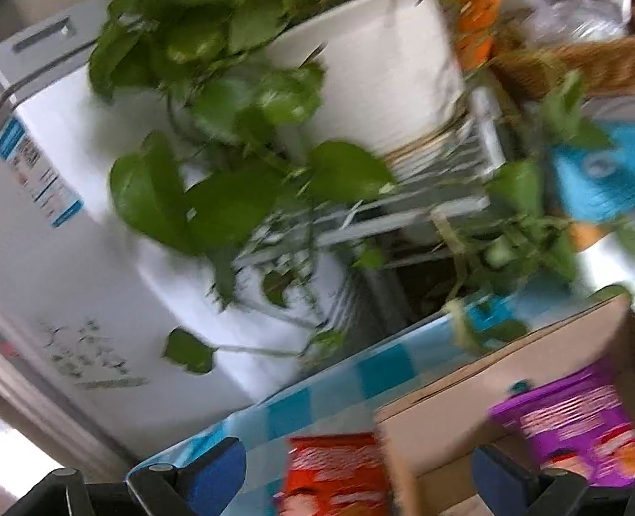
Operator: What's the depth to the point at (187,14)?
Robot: Roughly 24.8cm.
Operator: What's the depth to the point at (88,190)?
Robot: Roughly 36.1cm.
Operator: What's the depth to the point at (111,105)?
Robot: Roughly 39.1cm.
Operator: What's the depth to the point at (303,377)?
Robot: Roughly 55.5cm.
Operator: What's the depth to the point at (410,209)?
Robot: Roughly 32.1cm.
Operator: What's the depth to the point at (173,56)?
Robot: Roughly 24.4cm.
